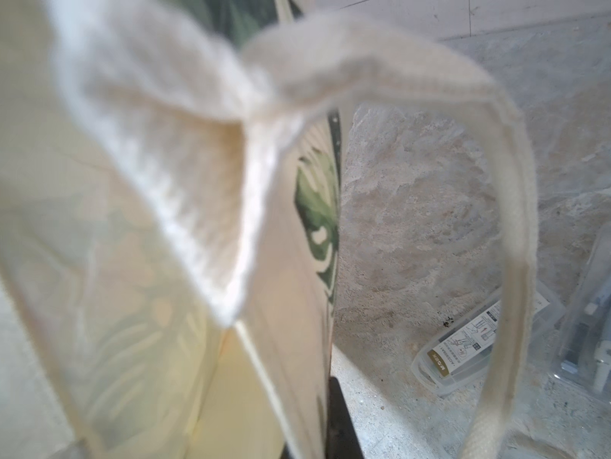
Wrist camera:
[request] Compute the depth of the spot at pixel 601,264 in camera coordinates. Answer in inches. Round it. Answer in a sentence.
[reply] From the look of it, the spot at pixel 601,264 is 8 inches from the camera.
[request] Compute the depth of the spot at pixel 291,424 in camera coordinates. Answer in inches. Round it. Answer in a sentence.
[reply] From the look of it, the spot at pixel 291,424 is 3 inches from the camera.
[request] Compute the depth of the spot at pixel 540,360 in camera coordinates. Answer in inches. Round it. Answer in a sentence.
[reply] From the look of it, the spot at pixel 540,360 is 8 inches from the camera.
[request] Compute the depth of the spot at pixel 409,140 in camera coordinates. Answer in inches. Round it. Answer in a sentence.
[reply] From the look of it, the spot at pixel 409,140 is 15 inches from the camera.
[request] Compute the depth of the spot at pixel 608,348 in camera coordinates. Answer in inches. Round it. Answer in a sentence.
[reply] From the look of it, the spot at pixel 608,348 is 8 inches from the camera.
[request] Compute the depth of the spot at pixel 563,116 in camera coordinates. Answer in inches. Round it. Answer in a sentence.
[reply] From the look of it, the spot at pixel 563,116 is 11 inches from the camera.
